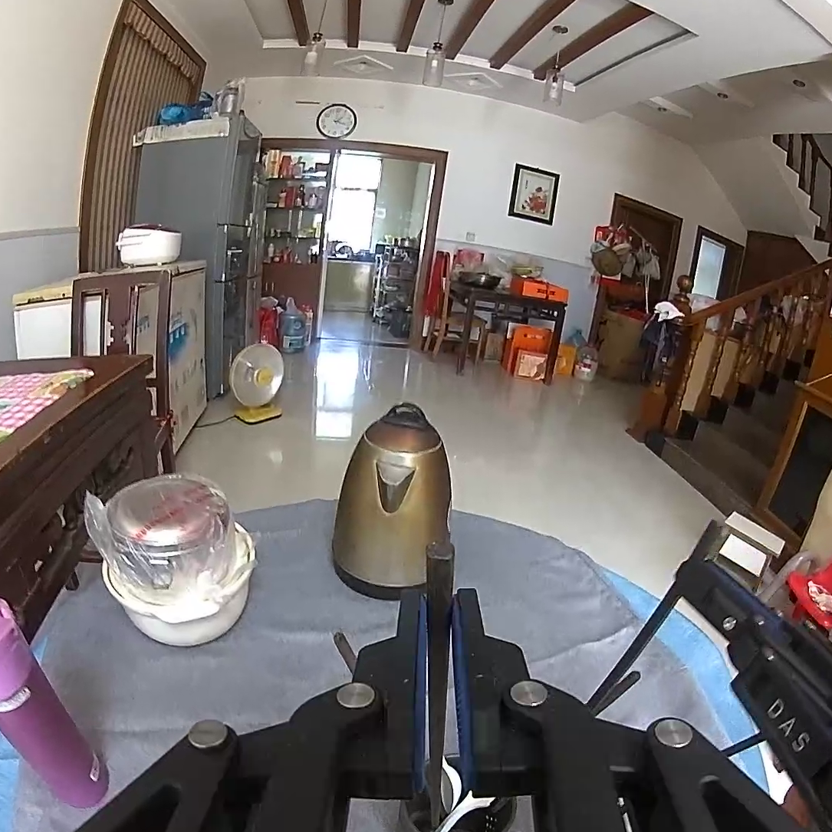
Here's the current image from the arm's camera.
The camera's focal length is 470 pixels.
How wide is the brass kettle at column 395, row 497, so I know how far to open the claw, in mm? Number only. 135
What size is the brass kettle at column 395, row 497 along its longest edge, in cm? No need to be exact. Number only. 25
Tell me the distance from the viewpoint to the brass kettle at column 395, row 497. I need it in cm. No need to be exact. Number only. 53
